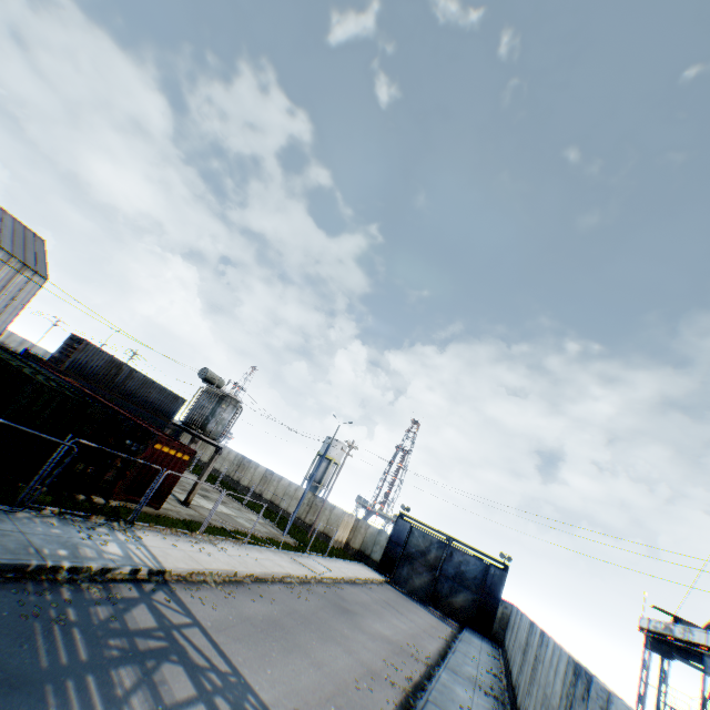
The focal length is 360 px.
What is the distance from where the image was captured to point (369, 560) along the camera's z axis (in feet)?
119

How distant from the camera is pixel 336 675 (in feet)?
34.3

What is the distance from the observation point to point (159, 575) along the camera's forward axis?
10.7m

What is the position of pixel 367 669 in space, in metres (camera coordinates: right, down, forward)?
(0.43, 10.62, 11.98)

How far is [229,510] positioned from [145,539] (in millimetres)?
14458

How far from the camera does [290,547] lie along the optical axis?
962 inches

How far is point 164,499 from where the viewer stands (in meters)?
16.8

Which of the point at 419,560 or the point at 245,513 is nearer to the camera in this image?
the point at 245,513

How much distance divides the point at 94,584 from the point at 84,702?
3856mm

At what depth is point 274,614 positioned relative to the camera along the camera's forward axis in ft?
40.9

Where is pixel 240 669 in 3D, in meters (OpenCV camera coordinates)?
(-2.68, 7.34, 8.28)

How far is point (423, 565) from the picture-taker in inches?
1366

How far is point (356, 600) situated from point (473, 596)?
17.7 m

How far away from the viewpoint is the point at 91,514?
11945 mm

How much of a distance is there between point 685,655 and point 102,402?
40.2 metres

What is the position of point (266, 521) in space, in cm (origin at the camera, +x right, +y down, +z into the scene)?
(-741, 1403, 2983)

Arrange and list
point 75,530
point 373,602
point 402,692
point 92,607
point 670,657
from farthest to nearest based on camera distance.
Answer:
point 670,657
point 373,602
point 402,692
point 75,530
point 92,607

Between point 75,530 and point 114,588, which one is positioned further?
point 75,530

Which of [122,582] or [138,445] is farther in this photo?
[138,445]

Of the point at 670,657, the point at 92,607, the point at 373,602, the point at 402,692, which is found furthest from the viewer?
the point at 670,657

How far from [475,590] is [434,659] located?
18.3 metres

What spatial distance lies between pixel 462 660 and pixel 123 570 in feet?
59.2

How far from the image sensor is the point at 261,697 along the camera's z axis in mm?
7707
